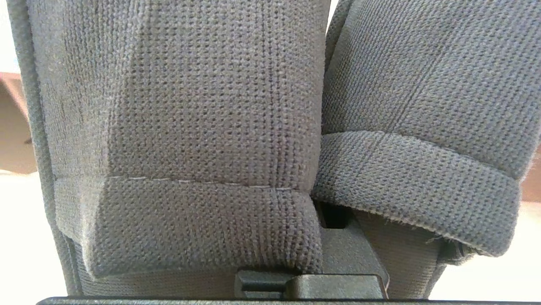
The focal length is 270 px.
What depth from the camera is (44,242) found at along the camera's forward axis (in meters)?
0.757

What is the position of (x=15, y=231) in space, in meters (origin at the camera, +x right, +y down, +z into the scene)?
(-0.738, 0.226, 0.775)

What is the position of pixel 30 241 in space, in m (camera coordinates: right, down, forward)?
(-0.678, 0.248, 0.757)

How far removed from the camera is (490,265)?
31.16 inches

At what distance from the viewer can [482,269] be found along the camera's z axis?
2.568ft

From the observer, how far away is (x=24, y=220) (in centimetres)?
80.1

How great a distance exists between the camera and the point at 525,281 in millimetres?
768

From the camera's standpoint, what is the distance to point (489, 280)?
2.498 feet

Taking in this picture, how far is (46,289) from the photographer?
655mm

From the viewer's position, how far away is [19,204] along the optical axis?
0.836 metres

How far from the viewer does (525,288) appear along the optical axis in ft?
2.467
